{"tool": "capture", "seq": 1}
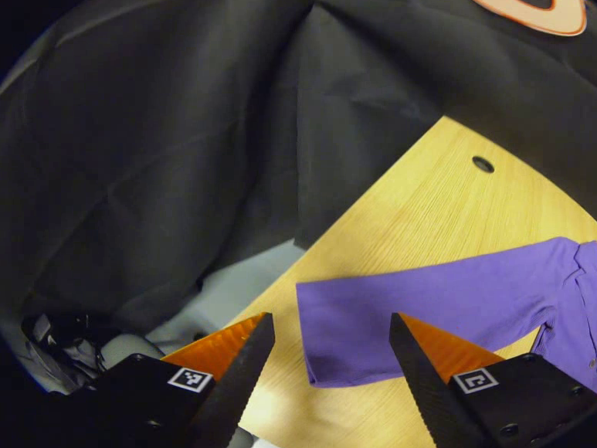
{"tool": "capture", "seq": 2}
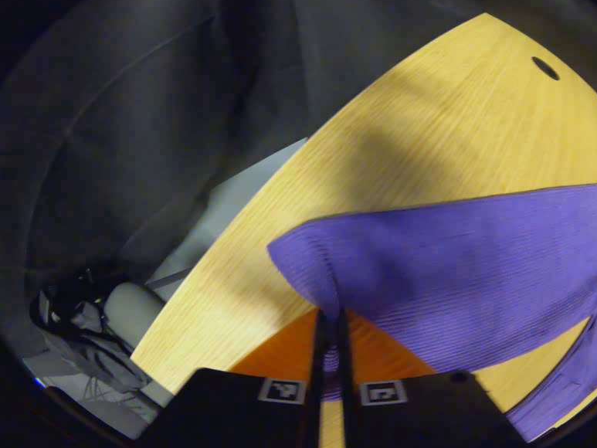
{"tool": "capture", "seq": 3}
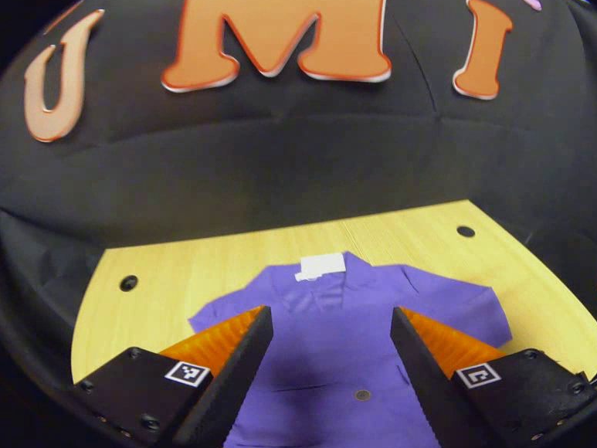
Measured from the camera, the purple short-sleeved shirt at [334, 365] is 12 in away.
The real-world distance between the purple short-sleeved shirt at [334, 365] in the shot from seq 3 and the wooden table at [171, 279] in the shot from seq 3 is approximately 16 in.
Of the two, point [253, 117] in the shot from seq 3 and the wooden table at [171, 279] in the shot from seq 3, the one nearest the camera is point [253, 117] in the shot from seq 3.
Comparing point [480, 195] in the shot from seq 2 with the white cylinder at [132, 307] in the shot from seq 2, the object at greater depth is the white cylinder at [132, 307] in the shot from seq 2.
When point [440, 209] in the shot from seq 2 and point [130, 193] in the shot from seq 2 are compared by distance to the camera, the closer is point [440, 209] in the shot from seq 2.
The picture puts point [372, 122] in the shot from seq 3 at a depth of 16 in.
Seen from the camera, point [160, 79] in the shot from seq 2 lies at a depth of 13 in.
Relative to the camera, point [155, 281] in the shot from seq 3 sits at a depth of 20 in.
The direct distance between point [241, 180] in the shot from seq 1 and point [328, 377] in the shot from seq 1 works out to 25 in.
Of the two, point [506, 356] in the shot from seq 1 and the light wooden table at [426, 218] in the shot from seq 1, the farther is the light wooden table at [426, 218] in the shot from seq 1.
